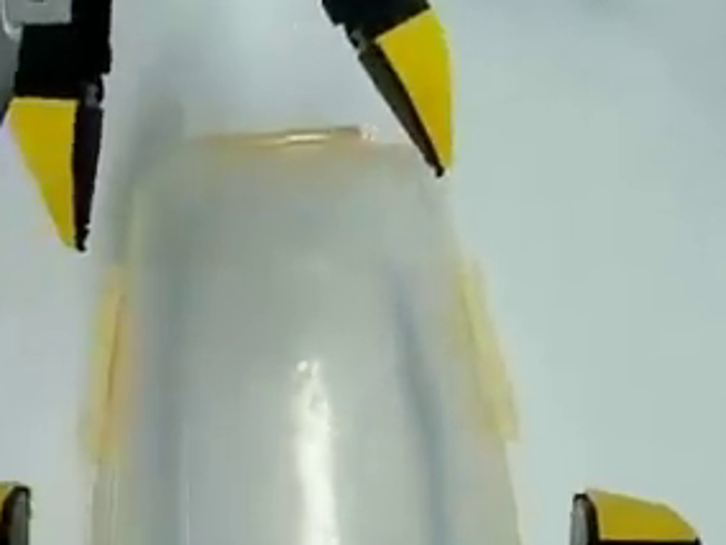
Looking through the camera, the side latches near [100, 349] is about 8.6 inches away.
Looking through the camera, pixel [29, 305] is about 8.9 inches away.
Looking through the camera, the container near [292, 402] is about 8.5 inches away.
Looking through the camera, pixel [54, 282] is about 9.2 inches away.
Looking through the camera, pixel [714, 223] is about 11.9 inches away.
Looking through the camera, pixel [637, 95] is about 14.7 inches away.
